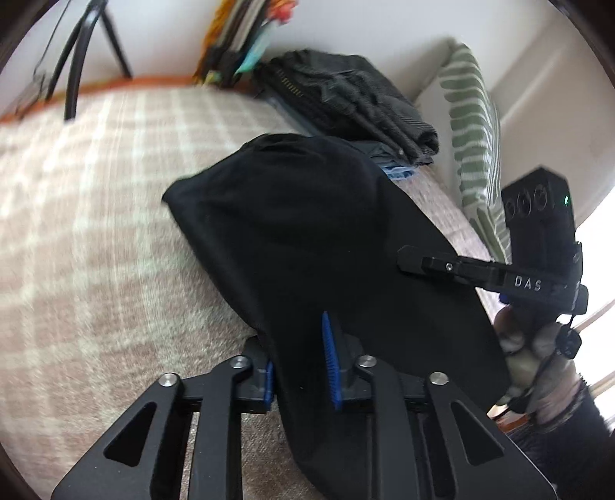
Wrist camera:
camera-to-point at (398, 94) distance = 32.6cm
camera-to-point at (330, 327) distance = 10.1cm
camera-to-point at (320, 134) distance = 26.4cm
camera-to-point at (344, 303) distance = 12.8cm
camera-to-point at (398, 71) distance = 47.2cm
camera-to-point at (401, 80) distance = 50.8cm
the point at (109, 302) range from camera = 9.9cm
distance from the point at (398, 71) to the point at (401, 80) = 4.3cm
